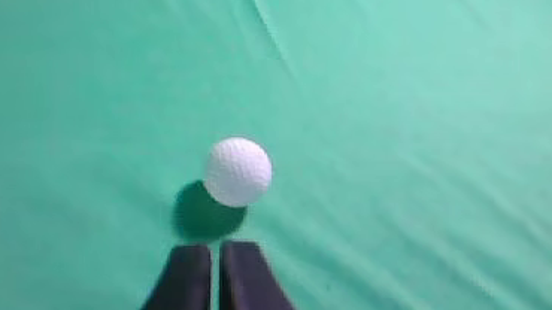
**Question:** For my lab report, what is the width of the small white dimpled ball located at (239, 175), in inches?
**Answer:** Approx. 1.4 inches

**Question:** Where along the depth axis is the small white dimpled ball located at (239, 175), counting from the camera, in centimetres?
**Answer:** Approx. 40.0 centimetres

